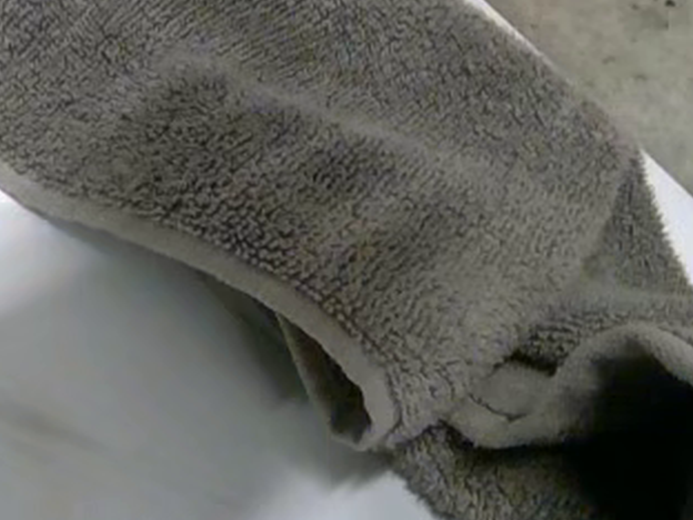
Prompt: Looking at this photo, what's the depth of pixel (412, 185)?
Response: Looks like 25.1 centimeters.

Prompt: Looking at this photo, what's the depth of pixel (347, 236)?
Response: Looks like 22.5 centimeters.

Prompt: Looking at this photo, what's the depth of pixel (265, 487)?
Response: Looks like 20.4 centimeters.

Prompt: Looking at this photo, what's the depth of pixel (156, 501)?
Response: Looks like 18.5 centimeters.

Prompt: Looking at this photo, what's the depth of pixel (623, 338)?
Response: Looks like 20.0 centimeters.

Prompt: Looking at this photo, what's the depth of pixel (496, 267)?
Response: Looks like 25.1 centimeters.

